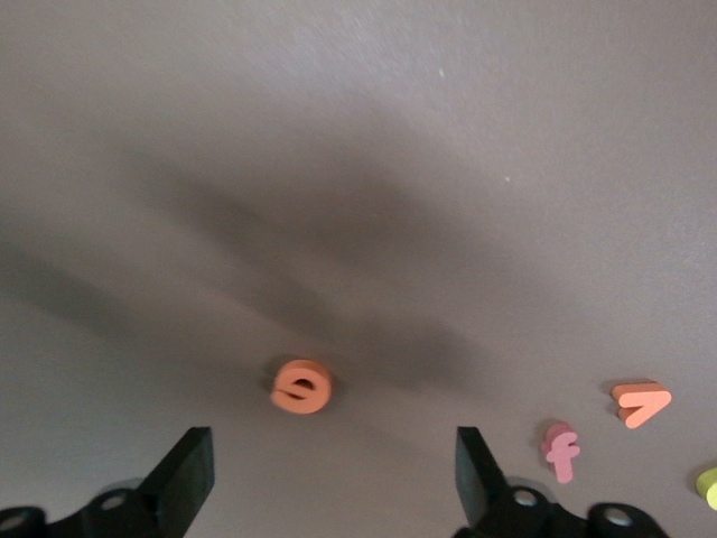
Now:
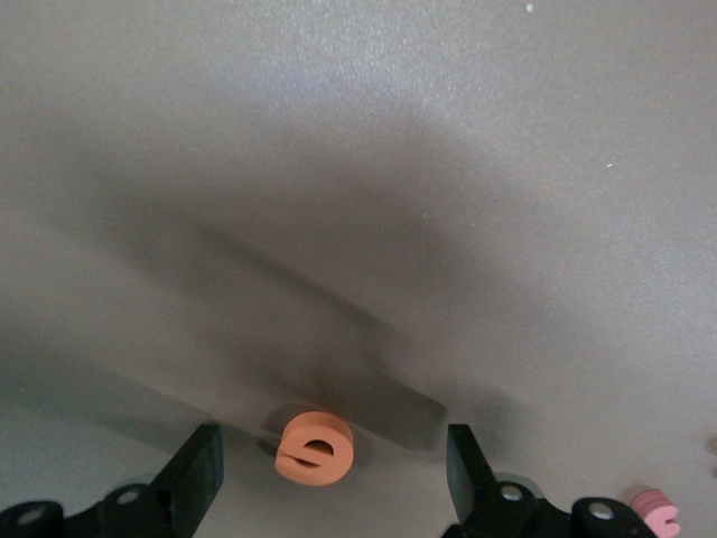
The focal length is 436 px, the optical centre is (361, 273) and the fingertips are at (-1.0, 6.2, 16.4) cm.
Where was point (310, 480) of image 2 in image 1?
[298, 409]
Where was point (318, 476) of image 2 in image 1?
[304, 406]
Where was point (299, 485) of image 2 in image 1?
[289, 412]
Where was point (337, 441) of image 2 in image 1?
[318, 381]
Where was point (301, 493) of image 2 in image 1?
[291, 417]
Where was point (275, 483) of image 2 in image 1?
[269, 409]
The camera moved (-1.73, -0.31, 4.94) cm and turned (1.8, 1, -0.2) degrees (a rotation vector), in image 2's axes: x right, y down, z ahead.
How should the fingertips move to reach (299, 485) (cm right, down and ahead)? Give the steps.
In image 1: (289, 412)
Lens distortion: small
Corrected for the turn = (289, 412) rotated by (-1.8, -1, 0.2) degrees = (280, 427)
Parallax in y = 427 - 485 = -58 px
Pixels from centre = 427 - 273 = 154 px
Depth = (focal length · move down - pixels from centre · move ahead) / parallax = (436 · (-0.31) - 154 · 4.94) / (-58) = (-135.16 - 760.76) / (-58) = -895.92 / (-58) = 15.4 cm
Right of the camera = (x - centre x) · depth / focal length = (299 - 361) · 15.4 / 436 = -2.2 cm
Down from the camera = (y - centre y) · depth / focal length = (485 - 273) · 15.4 / 436 = 7.5 cm
Offset = (right, down, depth) - fingertips = (-2.2, 7.5, 15.4) - (-1.0, 6.2, 16.4) = (-1.2, 1.3, -1.0) cm
Between the fingers? maybe
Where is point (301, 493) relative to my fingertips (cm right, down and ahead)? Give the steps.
In image 1: (291, 417)
Lens distortion: small
Corrected for the turn = (291, 417) rotated by (-1.8, -1, 0.2) degrees = (282, 433)
Parallax in y = 433 - 493 = -60 px
Pixels from centre = 433 - 273 = 160 px
Depth = (focal length · move down - pixels from centre · move ahead) / parallax = (436 · (-0.31) - 160 · 4.94) / (-60) = (-135.16 - 790.4) / (-60) = -925.56 / (-60) = 15.4 cm
Right of the camera = (x - centre x) · depth / focal length = (301 - 361) · 15.4 / 436 = -2.1 cm
Down from the camera = (y - centre y) · depth / focal length = (493 - 273) · 15.4 / 436 = 7.8 cm
Offset = (right, down, depth) - fingertips = (-2.1, 7.8, 15.4) - (-1.0, 6.2, 16.4) = (-1.1, 1.6, -1.0) cm
Between the fingers? maybe
